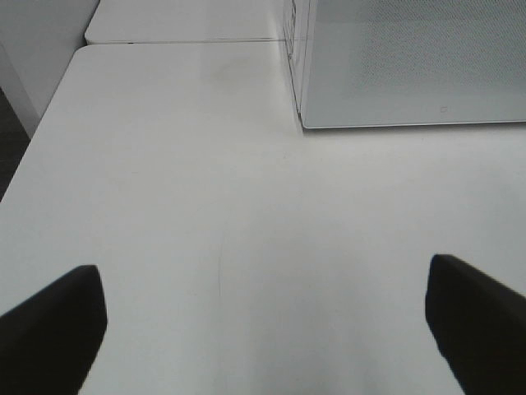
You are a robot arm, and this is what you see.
- how to center the jaws on the microwave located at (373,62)? left or right, up or down, how much
1. left 13 cm / up 3 cm 2. left 13 cm / down 3 cm 3. right 13 cm / down 3 cm 4. right 13 cm / up 3 cm
- 4
- How much does the wrist need to advance for the fingertips to be even with the microwave?
1. 84 cm 2. 37 cm 3. 56 cm 4. 25 cm
- 2
